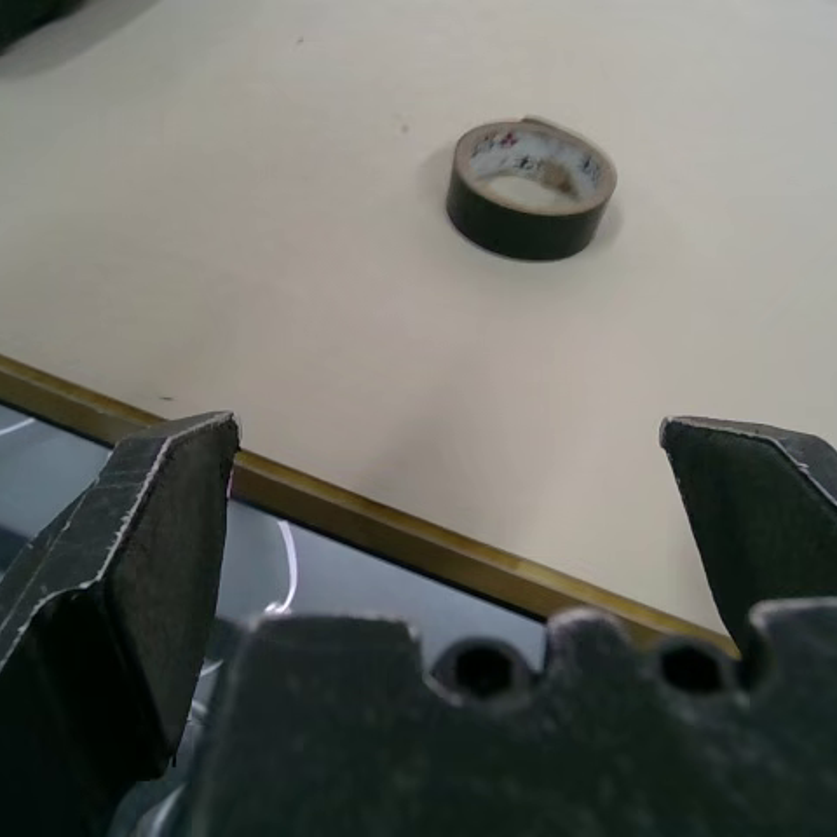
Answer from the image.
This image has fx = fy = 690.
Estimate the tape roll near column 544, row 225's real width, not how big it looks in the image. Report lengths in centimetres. approx. 5.3 centimetres
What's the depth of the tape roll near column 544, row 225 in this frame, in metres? approx. 0.216 metres
